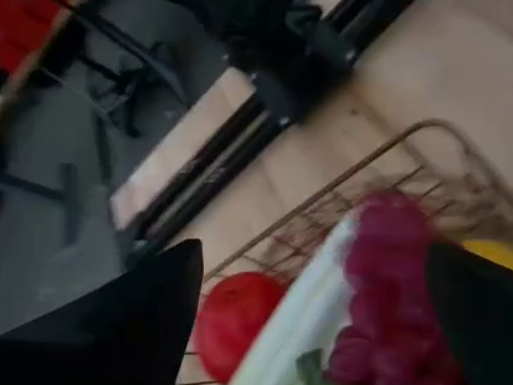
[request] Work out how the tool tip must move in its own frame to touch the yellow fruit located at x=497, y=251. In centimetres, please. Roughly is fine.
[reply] right: 11, down: 5, forward: 11
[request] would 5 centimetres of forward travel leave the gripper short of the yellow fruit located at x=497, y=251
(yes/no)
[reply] yes
